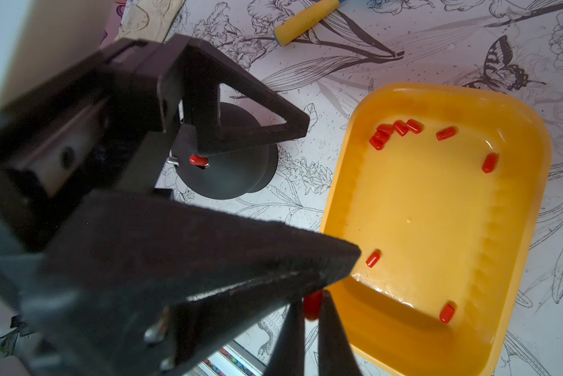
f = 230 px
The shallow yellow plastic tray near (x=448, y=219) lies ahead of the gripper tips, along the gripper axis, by 14.5 centimeters.
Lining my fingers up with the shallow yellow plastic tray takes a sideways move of 15.1 centimeters to the right.
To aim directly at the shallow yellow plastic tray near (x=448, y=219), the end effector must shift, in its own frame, down.
